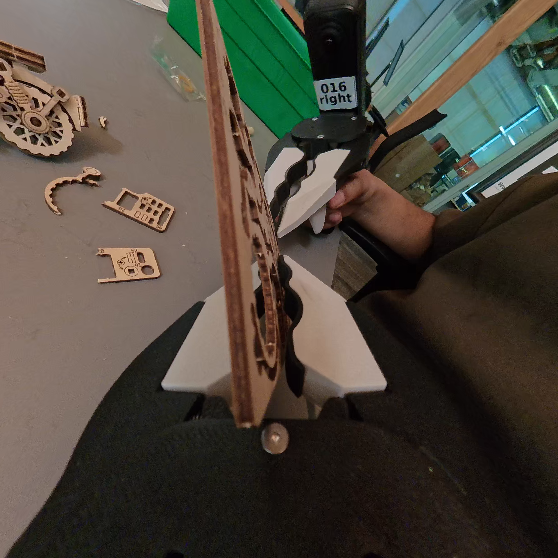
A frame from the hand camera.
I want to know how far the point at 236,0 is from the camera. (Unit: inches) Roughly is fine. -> 12 inches
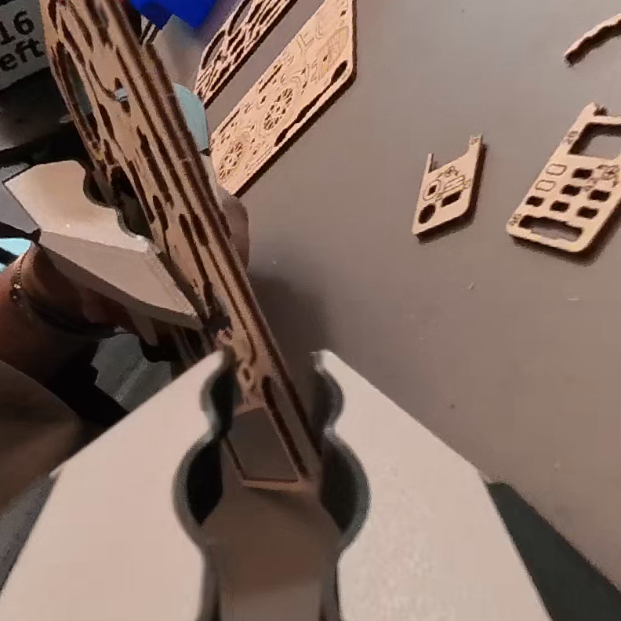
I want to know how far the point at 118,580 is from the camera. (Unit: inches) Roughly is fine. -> 3 inches
